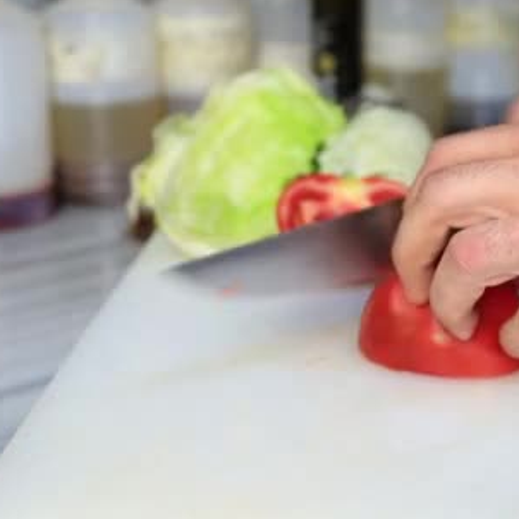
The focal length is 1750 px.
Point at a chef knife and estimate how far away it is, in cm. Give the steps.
Pixel: (305, 256)
Edges: (172, 274), (396, 232)
Size in pixels = √((396 - 172)² + (274 - 232)²) = 228 px
True size ≈ 12.1 cm
Depth = focal length · true size / size in pixels = 1750 · 12.1 / 228 = 92.9 cm
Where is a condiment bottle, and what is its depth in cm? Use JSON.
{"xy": [282, 19], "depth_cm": 141.3}
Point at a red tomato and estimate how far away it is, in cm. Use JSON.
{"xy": [428, 337], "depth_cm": 86.8}
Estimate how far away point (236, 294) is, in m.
0.939
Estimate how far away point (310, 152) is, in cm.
107.7
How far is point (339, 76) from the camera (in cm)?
150.0
